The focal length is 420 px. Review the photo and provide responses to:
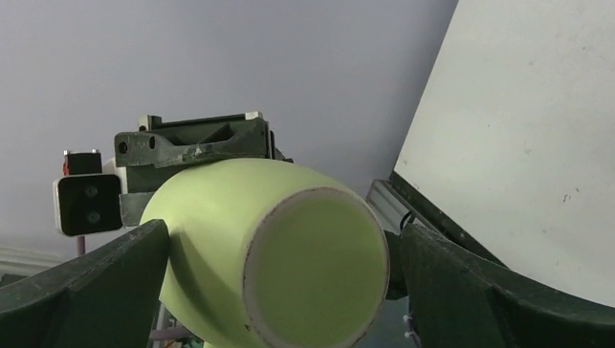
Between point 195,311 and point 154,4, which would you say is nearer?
point 195,311

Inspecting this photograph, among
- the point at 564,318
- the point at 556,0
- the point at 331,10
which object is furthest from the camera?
the point at 331,10

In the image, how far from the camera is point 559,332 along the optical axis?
62 millimetres

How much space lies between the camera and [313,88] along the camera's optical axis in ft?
2.565

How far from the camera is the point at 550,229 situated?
1.569 feet

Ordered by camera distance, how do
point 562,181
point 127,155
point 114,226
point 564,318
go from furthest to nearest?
point 562,181 → point 114,226 → point 127,155 → point 564,318

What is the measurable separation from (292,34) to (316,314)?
67.8 cm

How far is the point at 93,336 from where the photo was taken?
3.45 inches

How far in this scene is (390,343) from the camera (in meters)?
0.713

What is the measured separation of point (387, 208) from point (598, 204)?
401mm

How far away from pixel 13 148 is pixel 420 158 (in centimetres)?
71.8

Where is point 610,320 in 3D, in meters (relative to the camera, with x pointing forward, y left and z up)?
(0.059, -0.043, -0.021)

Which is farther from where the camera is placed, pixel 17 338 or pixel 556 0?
pixel 556 0

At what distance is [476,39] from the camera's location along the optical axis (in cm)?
66.6

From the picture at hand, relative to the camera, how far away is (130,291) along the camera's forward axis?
0.356 ft

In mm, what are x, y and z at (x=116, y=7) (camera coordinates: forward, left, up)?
(659, 310, 270)

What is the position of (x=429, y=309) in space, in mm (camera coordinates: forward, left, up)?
(118, -35, -38)

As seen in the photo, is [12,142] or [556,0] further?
[12,142]

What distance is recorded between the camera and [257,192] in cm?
13.0

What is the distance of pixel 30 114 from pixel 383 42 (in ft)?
2.094

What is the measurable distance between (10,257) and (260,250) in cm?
86.2

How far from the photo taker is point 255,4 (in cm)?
70.5
